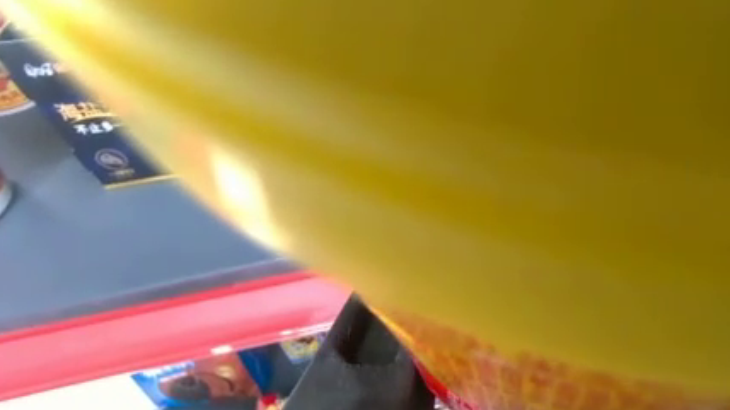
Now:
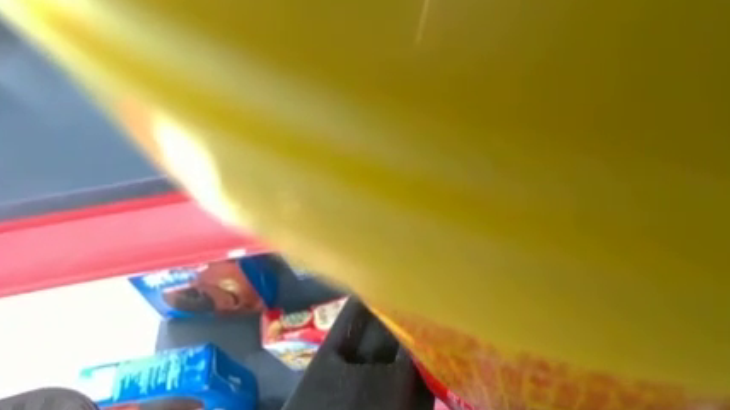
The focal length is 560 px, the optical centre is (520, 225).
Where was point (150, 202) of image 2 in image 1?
[175, 301]
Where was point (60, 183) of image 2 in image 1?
[95, 288]
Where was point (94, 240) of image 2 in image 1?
[122, 337]
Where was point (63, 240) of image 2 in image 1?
[95, 338]
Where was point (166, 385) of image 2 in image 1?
out of view
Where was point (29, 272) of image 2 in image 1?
[61, 369]
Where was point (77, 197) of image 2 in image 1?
[110, 299]
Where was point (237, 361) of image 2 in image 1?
out of view
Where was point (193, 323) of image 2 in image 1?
out of view
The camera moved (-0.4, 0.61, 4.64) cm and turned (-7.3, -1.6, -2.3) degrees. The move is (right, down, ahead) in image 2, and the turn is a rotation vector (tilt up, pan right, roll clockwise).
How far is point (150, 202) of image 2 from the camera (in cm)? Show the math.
Same point in image 1: (175, 301)
Lens distortion: small
With the camera's turn undone = (175, 301) rotated by (7.3, 1.6, 2.3) degrees = (197, 215)
Parallax in x = 197 - 150 = 47 px
Pixels from centre = 197 - 520 = -323 px
Depth = (focal length * move right - pixels from centre * move ahead) / parallax = (560 * (-0.4) - (-323) * 4.64) / 47 = (-224 - (-1498.72)) / 47 = 1274.72 / 47 = 27.1 cm
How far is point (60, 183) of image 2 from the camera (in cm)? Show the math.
Same point in image 1: (95, 288)
Lens distortion: small
With the camera's turn undone = (95, 288) rotated by (7.3, 1.6, 2.3) degrees = (120, 200)
Parallax in x = 120 - 60 = 60 px
Pixels from centre = 120 - 520 = -400 px
Depth = (focal length * move right - pixels from centre * move ahead) / parallax = (560 * (-0.4) - (-400) * 4.64) / 60 = (-224 - (-1856)) / 60 = 1632 / 60 = 27.2 cm
